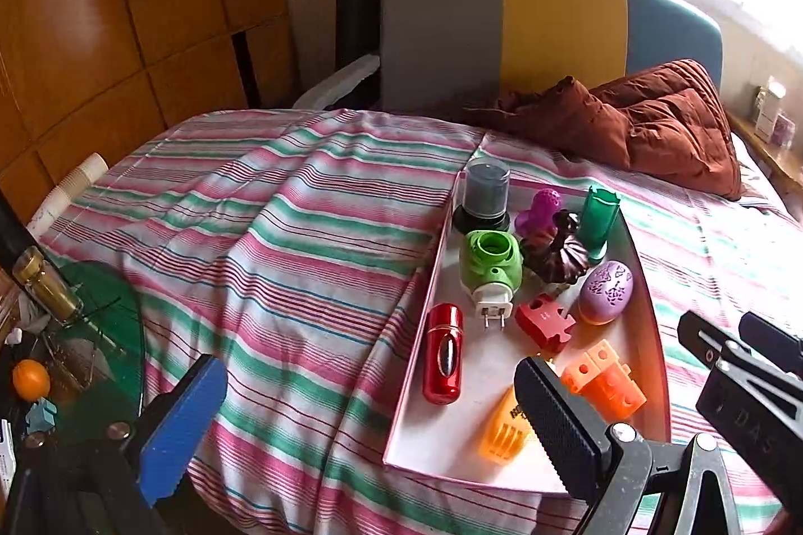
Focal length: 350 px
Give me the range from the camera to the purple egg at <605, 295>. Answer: around 23 centimetres
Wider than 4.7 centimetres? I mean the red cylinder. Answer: no
